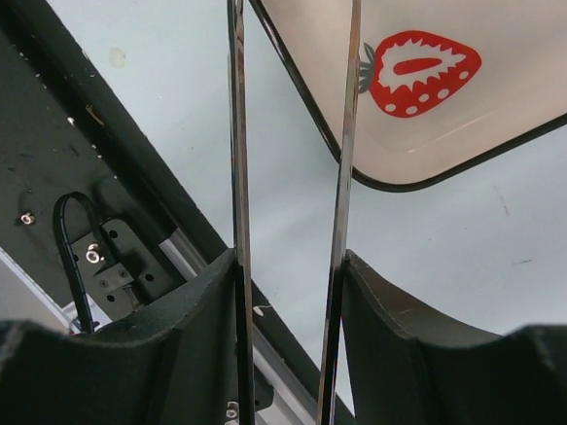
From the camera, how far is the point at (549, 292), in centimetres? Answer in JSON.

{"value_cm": 25.8}

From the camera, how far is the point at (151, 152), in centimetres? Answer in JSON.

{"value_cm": 26.0}

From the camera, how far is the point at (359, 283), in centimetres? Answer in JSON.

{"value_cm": 10.3}

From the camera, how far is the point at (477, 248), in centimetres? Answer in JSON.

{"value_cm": 25.1}

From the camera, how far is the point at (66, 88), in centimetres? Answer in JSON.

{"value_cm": 24.5}

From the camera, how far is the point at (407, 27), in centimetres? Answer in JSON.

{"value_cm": 20.1}

